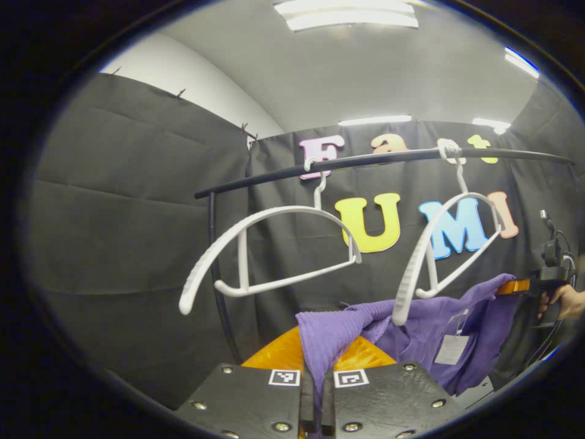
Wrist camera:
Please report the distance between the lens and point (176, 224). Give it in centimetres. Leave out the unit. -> 76.9
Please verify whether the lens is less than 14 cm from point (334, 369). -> yep
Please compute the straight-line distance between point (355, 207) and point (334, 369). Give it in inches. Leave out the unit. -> 38.0
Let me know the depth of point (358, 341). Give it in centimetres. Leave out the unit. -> 9.3
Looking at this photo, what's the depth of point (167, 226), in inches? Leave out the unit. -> 28.7
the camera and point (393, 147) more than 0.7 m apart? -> yep
